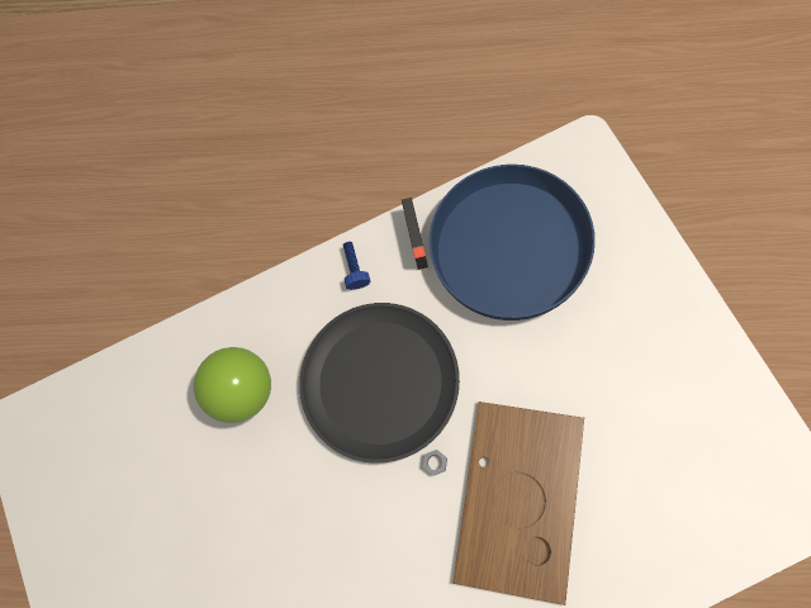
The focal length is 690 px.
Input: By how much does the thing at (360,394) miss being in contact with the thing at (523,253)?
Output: 1.1 inches
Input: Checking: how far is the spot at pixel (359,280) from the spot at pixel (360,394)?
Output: 4.1 inches
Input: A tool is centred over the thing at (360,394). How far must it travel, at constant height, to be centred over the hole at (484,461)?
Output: 4.6 inches
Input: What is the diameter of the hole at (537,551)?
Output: 0.9 inches
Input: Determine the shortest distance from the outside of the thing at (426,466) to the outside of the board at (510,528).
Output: 0.8 inches
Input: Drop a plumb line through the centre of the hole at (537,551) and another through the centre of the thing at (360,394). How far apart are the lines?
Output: 7.7 inches
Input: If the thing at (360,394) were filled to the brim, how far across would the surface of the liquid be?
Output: 5.4 inches
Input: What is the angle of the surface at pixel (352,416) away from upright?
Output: 90°
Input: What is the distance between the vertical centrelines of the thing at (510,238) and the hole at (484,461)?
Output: 7.8 inches
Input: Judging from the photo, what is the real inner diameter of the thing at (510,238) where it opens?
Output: 5.7 inches
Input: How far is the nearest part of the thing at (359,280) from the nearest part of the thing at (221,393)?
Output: 4.0 inches
